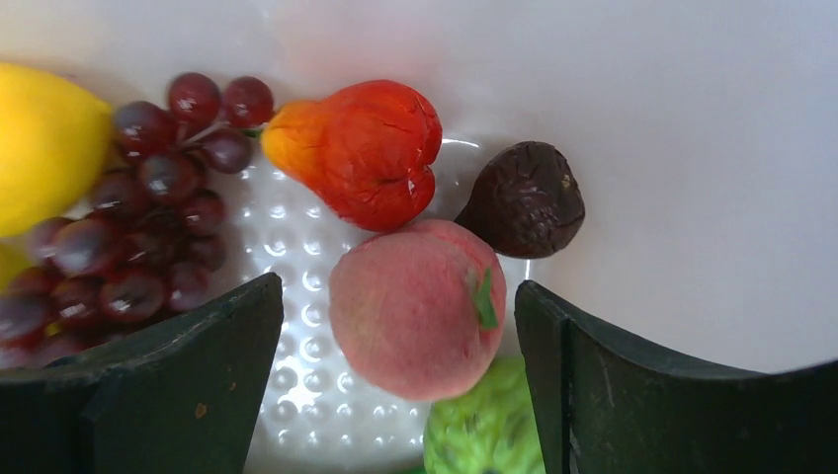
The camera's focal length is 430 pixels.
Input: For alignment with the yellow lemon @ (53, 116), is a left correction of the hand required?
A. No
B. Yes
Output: B
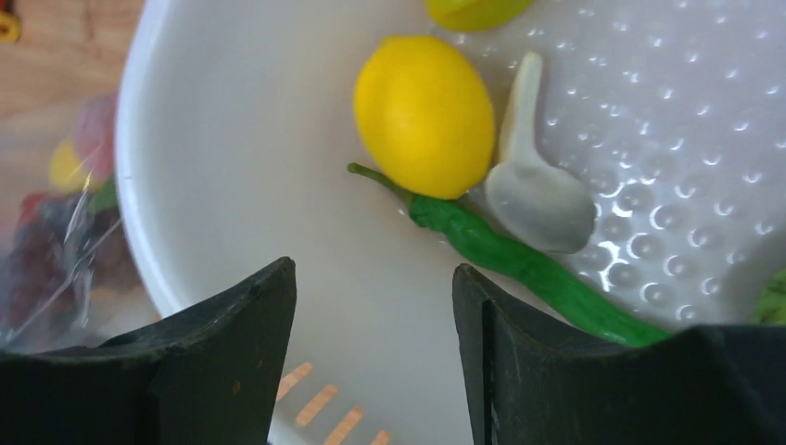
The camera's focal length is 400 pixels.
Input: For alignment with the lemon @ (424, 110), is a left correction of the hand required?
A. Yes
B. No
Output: B
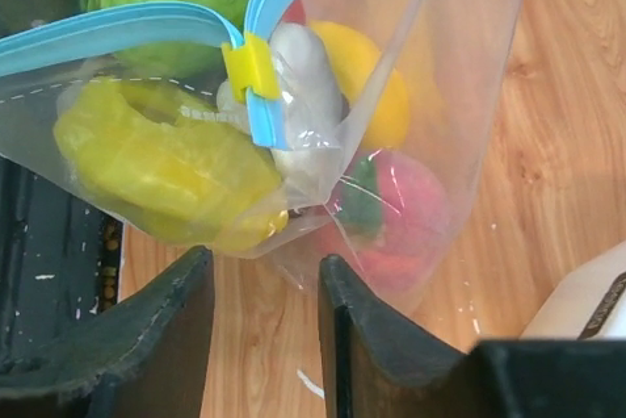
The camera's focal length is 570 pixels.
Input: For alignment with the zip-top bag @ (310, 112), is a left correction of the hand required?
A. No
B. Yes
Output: A
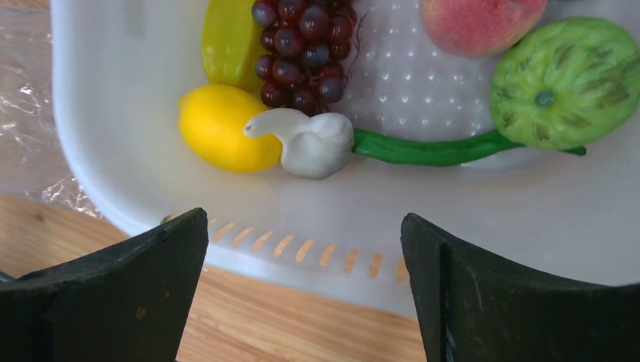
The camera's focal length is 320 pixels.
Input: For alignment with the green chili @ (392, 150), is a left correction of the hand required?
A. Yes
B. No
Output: B
